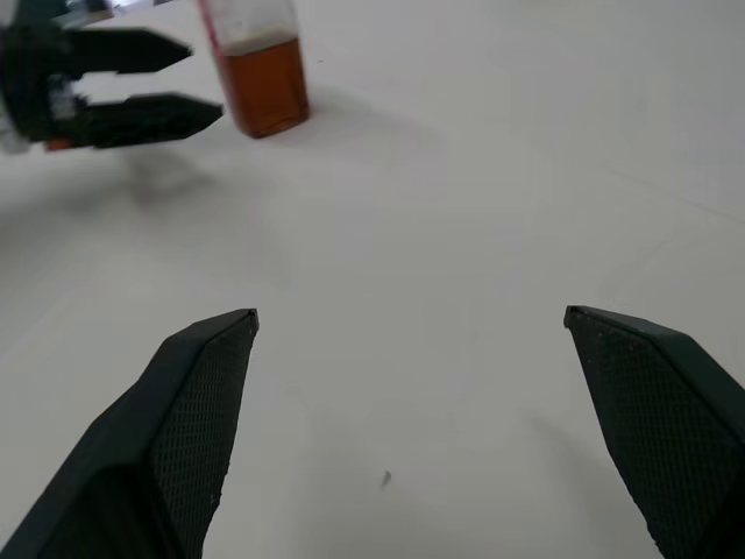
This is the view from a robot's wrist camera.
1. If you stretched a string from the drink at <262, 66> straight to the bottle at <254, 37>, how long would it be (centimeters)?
approx. 1.9 centimeters
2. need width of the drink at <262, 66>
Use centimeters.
approx. 5.7 centimeters
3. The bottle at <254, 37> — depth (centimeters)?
approx. 30.0 centimeters
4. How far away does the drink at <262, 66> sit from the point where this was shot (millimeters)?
approx. 314 millimeters
